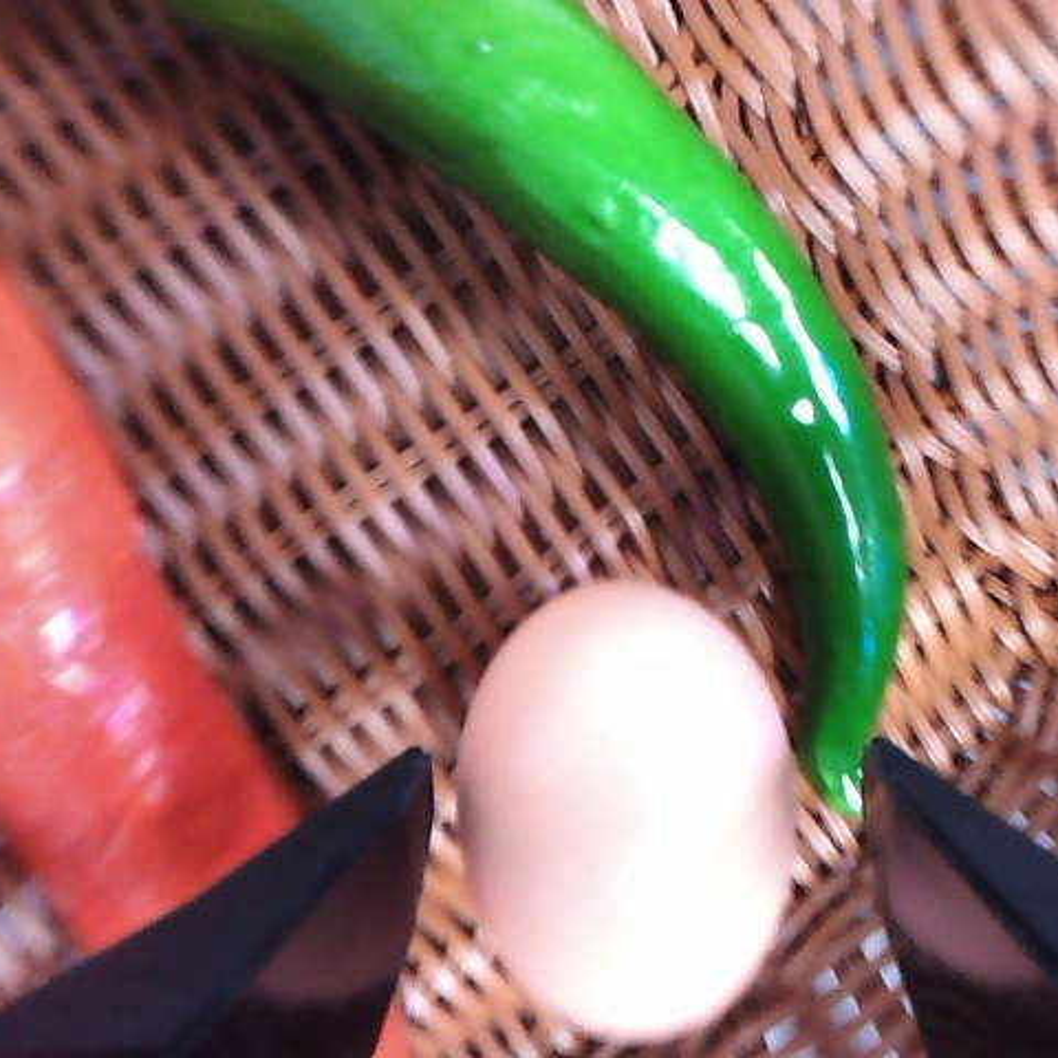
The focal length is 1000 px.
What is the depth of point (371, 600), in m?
0.15
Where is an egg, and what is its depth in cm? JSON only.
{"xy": [627, 787], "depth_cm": 11.8}
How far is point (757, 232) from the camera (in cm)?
12.5
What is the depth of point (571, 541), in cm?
15.5
